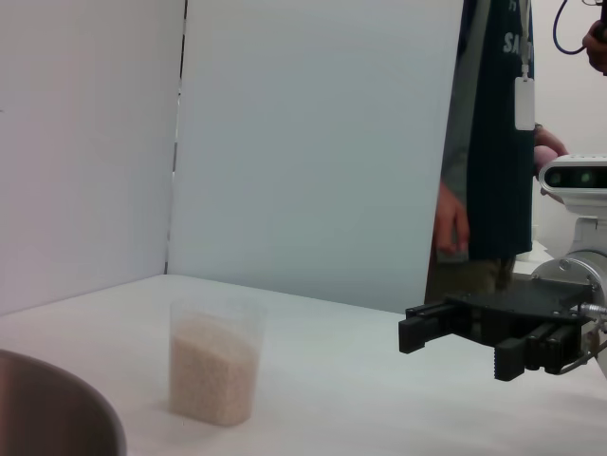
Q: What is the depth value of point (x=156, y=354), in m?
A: ~0.530 m
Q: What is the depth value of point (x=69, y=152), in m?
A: ~0.665 m
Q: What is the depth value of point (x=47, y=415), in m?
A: ~0.333 m
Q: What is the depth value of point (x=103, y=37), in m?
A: ~0.695 m
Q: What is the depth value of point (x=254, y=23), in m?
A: ~0.825 m
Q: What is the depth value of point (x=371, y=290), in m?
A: ~0.797 m
